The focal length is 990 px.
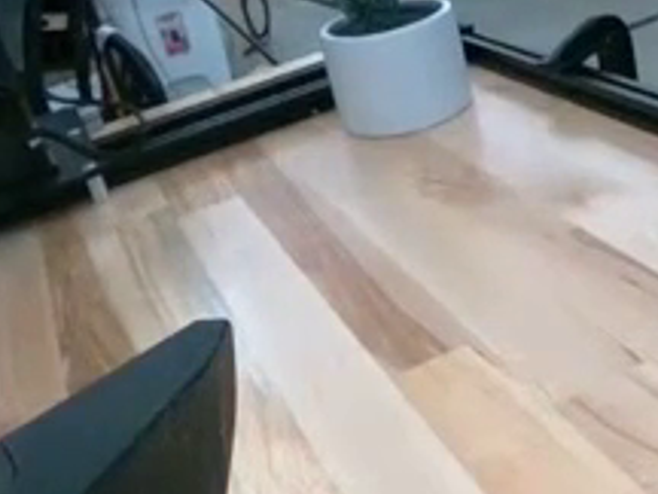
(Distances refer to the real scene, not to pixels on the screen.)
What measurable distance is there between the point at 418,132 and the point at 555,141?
114mm

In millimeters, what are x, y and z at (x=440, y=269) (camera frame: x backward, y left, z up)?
(-503, -57, -11)

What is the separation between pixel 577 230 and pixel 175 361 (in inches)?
16.97

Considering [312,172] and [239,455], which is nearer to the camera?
[239,455]

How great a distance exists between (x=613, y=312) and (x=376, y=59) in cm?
31.3

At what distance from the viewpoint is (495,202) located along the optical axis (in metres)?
0.56

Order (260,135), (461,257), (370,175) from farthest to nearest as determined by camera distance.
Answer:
(260,135), (370,175), (461,257)

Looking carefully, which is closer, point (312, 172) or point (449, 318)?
point (449, 318)

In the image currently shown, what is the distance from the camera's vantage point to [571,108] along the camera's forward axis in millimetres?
652

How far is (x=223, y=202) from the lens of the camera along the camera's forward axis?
0.67 meters

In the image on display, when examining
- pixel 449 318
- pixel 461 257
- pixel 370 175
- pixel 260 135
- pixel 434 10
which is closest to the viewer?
pixel 449 318

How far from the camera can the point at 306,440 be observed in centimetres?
40.3

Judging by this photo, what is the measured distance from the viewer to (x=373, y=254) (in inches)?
21.16

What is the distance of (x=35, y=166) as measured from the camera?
745 mm

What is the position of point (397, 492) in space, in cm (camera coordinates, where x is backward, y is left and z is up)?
(-36.0, -2.5, -8.8)

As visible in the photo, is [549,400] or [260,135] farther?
[260,135]

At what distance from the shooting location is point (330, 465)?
0.39m

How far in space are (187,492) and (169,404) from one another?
0.01 metres

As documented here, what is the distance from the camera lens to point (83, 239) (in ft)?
2.20

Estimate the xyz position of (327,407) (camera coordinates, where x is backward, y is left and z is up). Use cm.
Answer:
(-42.1, 0.0, -6.7)

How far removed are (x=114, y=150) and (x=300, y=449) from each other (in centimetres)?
43.2

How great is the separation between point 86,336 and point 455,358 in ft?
0.71

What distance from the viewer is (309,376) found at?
44.5cm
